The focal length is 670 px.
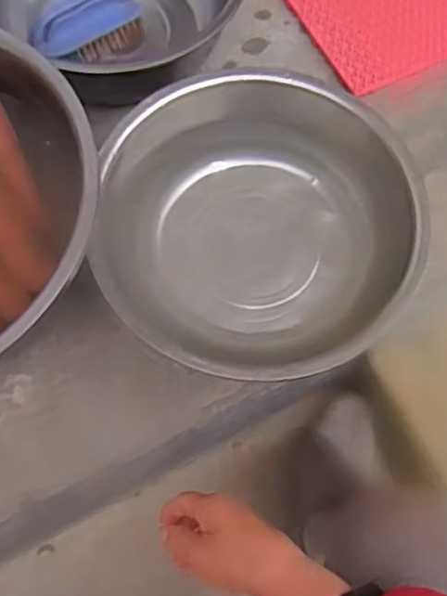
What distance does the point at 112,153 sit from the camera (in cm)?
60.4

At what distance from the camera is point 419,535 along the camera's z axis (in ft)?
1.572

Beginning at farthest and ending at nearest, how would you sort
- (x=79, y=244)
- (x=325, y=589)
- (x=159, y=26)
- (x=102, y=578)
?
(x=102, y=578) > (x=159, y=26) > (x=79, y=244) > (x=325, y=589)

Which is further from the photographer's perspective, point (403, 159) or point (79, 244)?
point (403, 159)

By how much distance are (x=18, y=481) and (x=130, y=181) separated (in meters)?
0.286

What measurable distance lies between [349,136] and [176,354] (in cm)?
26.6

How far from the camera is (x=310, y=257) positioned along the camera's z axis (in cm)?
65.9

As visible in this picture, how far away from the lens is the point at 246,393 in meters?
0.644

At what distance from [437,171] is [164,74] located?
31.2 cm

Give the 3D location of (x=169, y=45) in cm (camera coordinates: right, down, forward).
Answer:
(-6.4, -29.8, 77.5)

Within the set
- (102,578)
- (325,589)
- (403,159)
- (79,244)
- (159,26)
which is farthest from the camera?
(102,578)

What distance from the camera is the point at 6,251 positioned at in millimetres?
603

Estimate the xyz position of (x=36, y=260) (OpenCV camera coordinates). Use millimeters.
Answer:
(-166, -34, 602)

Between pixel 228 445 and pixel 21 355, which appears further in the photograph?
pixel 228 445

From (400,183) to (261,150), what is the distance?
16.0 cm

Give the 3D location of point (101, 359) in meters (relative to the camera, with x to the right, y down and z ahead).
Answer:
(-0.114, 0.057, 0.638)

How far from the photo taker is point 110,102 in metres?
0.678

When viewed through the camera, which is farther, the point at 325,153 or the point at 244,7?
the point at 244,7

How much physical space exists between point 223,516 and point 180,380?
0.170m

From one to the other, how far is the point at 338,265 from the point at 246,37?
30.8cm

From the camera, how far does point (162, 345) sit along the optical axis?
551 mm

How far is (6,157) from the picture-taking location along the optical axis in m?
0.626

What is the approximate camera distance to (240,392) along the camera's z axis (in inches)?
25.04
